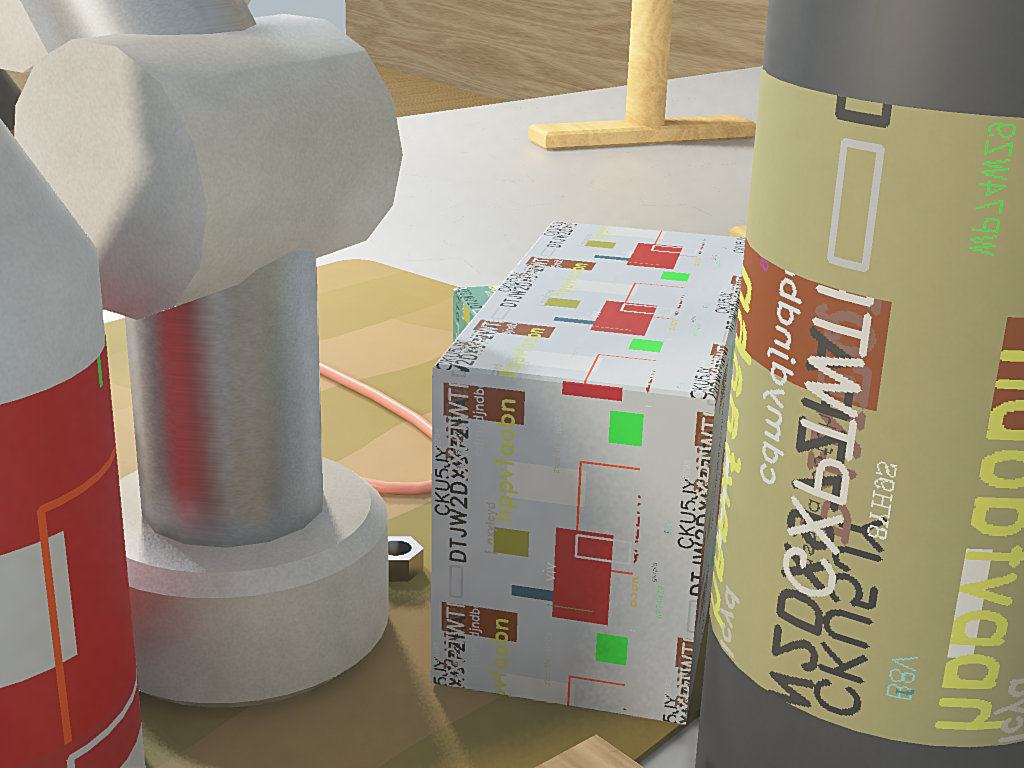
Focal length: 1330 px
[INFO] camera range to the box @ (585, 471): 281 mm
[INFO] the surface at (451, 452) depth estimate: 287 mm
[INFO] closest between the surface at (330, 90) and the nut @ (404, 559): the surface at (330, 90)
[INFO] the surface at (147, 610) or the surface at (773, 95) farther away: the surface at (147, 610)
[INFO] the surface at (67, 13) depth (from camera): 267 mm
